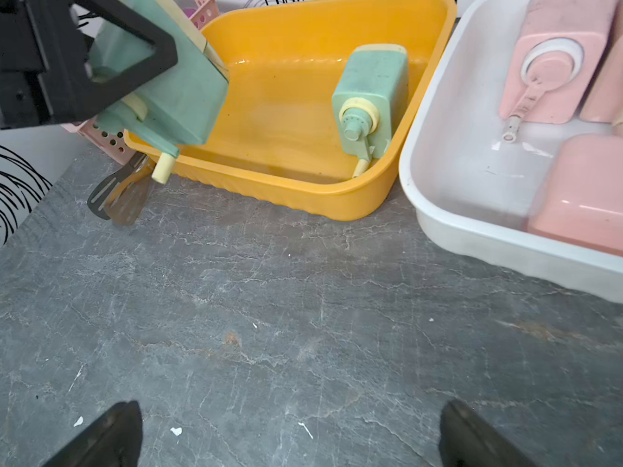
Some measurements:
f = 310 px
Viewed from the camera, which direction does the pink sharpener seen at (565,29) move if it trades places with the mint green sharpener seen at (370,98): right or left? left
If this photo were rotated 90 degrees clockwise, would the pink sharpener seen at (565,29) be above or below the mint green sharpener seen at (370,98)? below
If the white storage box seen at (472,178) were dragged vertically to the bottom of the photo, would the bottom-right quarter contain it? yes
